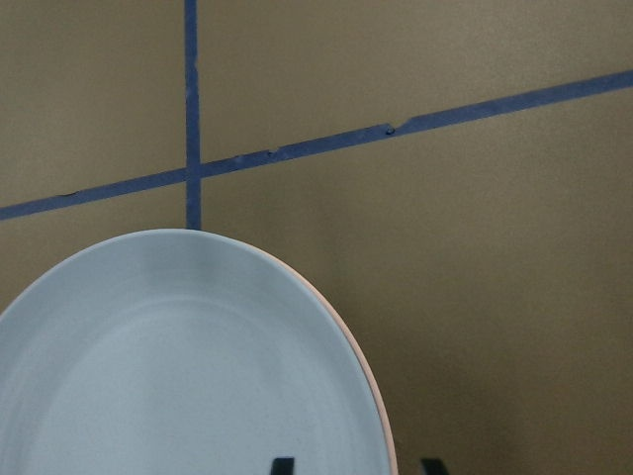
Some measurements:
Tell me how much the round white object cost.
I can't tell its price from the photo.
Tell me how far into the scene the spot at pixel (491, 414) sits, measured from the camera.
8.3 inches
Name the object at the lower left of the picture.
It looks like a round white plate or shallow dish.
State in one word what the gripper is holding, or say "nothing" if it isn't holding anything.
Nothing
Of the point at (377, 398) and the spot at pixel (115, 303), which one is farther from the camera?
the spot at pixel (115, 303)
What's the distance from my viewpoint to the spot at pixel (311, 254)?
10.0 inches
